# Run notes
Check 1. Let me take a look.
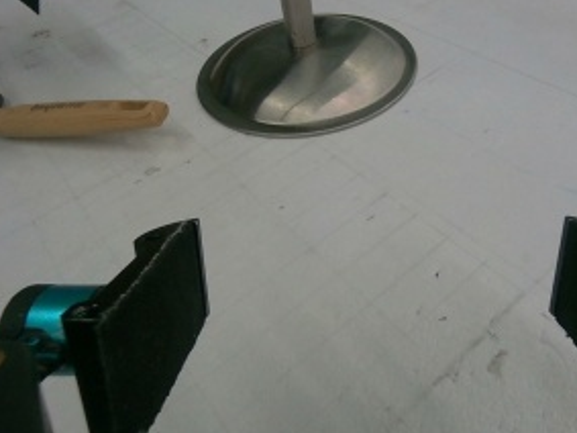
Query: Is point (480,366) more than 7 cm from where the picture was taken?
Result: Yes
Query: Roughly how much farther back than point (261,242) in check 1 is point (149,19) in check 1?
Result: Approximately 18.4 cm.
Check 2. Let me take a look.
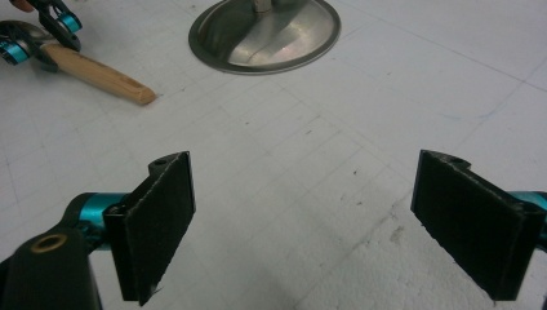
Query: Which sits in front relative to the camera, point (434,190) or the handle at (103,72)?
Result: Point (434,190), by the look of it.
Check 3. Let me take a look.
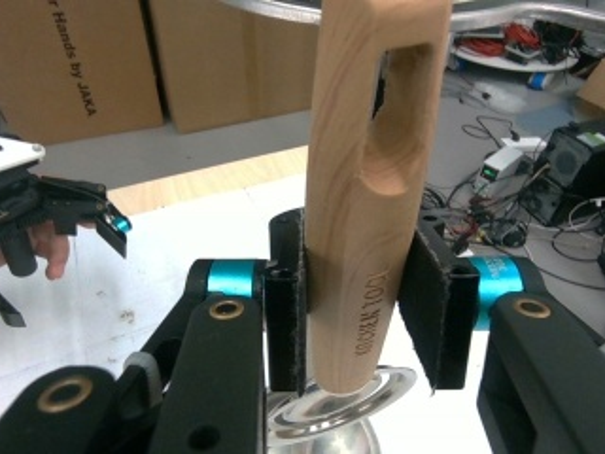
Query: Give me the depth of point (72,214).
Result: Looks like 36.3 cm.
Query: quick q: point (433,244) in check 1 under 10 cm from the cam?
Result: No
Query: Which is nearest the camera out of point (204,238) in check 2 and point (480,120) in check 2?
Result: Point (204,238) in check 2 is closest.
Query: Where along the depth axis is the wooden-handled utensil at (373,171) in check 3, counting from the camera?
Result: I'd say 8.0 cm.
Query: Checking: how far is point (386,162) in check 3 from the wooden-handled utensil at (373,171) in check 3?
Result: Just about 0.3 cm.
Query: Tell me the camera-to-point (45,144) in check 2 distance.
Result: It's 20.3 cm away.
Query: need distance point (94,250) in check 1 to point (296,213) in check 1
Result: My estimate is 9.8 cm.
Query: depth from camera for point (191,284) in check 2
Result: I'd say 13.8 cm.
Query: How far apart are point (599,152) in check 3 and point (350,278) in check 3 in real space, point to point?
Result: Straight line: 161.6 cm.
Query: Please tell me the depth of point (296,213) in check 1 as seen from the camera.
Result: Roughly 21.5 cm from the viewpoint.
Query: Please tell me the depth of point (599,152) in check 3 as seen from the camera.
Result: The depth is 134.5 cm.
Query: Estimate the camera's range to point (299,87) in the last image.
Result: Looks like 208.8 cm.
